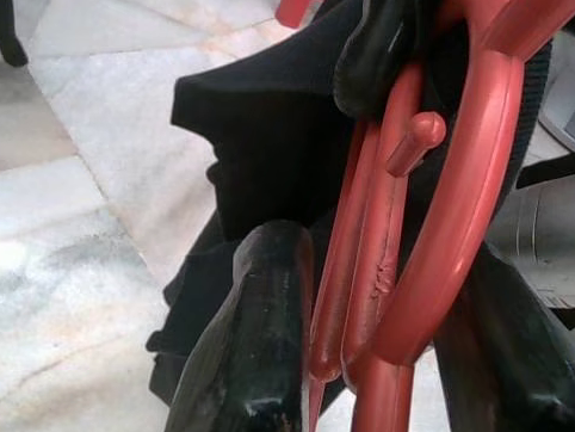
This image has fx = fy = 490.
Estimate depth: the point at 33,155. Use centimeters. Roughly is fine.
From where the picture was taken, the point at 33,155 is about 88 cm away.
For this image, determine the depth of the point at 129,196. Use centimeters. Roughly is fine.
The z-distance from the camera to the point at 129,196 is 88 cm.
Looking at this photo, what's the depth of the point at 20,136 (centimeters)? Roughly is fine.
Along the camera's viewing axis, the point at 20,136 is 89 cm out.
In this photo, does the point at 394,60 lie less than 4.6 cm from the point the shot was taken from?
no
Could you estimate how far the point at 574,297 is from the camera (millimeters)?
Relative to the camera, the point at 574,297 sits at a depth of 321 mm.
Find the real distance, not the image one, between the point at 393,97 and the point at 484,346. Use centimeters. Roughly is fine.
The straight-line distance between the point at 393,97 and the point at 484,346 is 6 cm.
